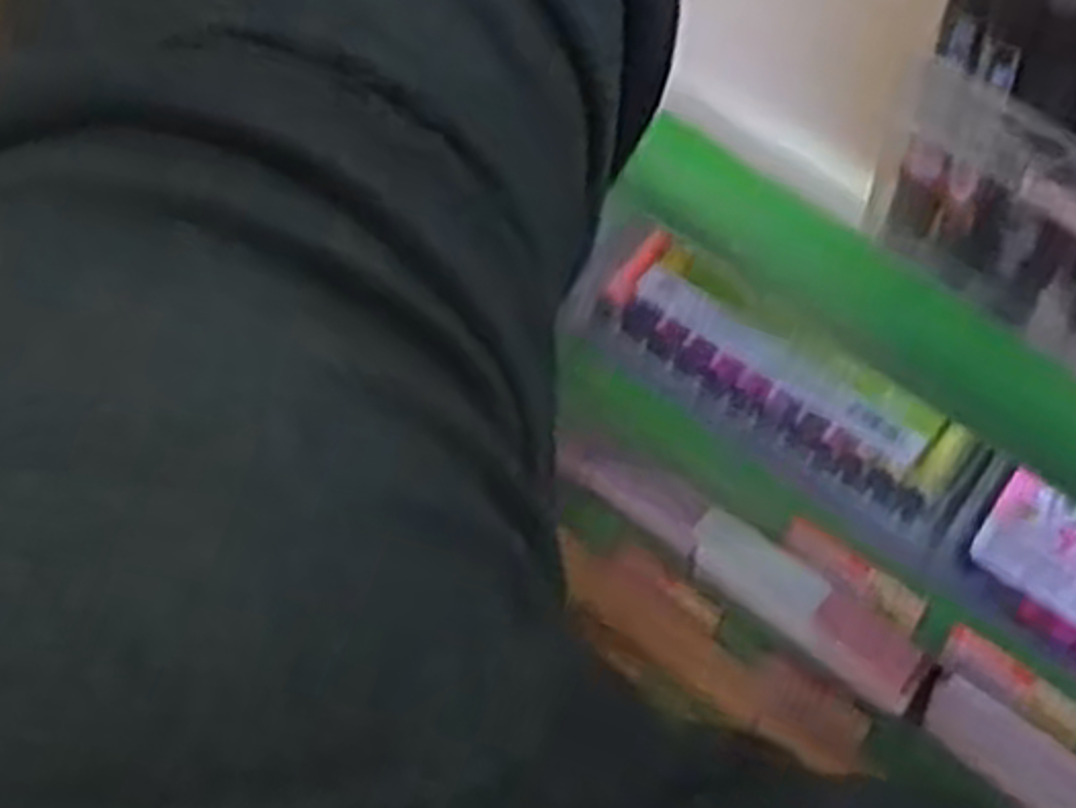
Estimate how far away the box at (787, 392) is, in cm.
68.6
